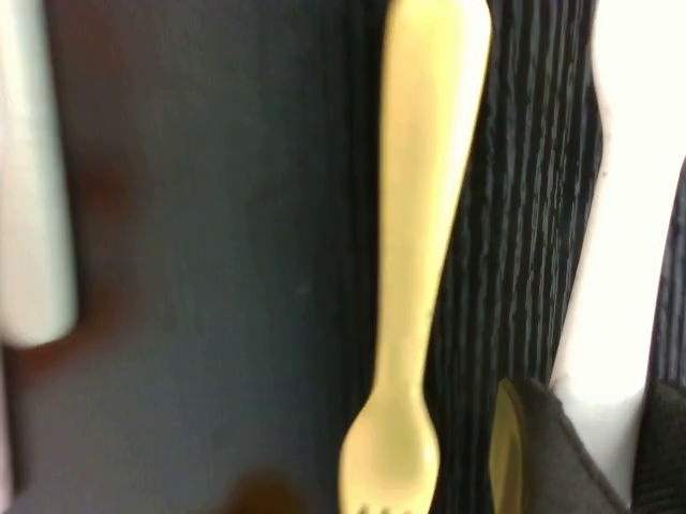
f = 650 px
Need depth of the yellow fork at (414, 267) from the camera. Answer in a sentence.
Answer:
The z-distance from the camera to the yellow fork at (414, 267) is 17 centimetres.
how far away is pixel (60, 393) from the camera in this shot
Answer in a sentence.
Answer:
By my estimate, pixel (60, 393) is 21 centimetres from the camera.
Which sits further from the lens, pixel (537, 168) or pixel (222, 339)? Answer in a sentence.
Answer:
Of pixel (222, 339) and pixel (537, 168), the more remote from the camera is pixel (222, 339).
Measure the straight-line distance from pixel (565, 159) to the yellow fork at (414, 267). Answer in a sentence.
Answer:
Between pixel (565, 159) and the yellow fork at (414, 267), the distance is 5 centimetres.
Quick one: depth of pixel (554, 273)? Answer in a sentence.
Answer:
Pixel (554, 273) is at a depth of 17 centimetres.
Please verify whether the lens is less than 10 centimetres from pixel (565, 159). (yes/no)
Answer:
No.
